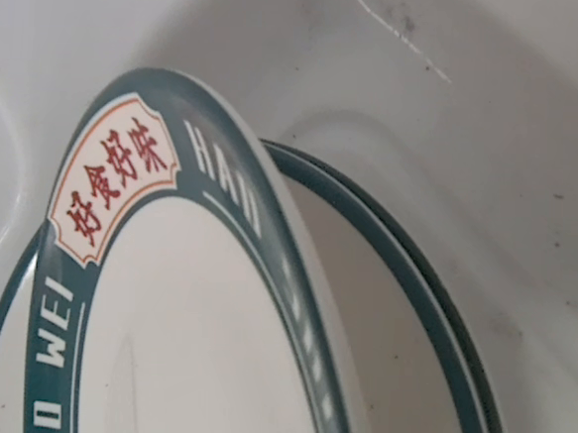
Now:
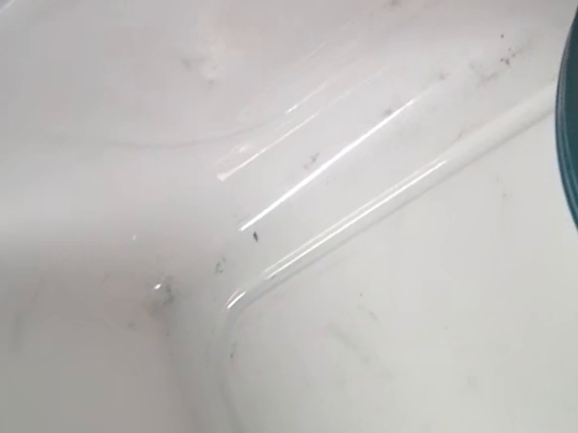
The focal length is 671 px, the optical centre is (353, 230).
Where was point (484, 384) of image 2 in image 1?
out of view
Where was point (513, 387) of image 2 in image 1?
out of view
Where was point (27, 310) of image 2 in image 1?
out of view
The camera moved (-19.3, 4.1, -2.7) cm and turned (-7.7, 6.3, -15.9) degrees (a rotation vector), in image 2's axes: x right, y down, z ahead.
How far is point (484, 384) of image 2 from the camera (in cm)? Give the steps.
Match in image 1: out of view, so can't triangulate
Depth ≈ 24.4 cm
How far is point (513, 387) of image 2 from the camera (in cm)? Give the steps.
Match in image 1: out of view, so can't triangulate
Depth ≈ 24.0 cm
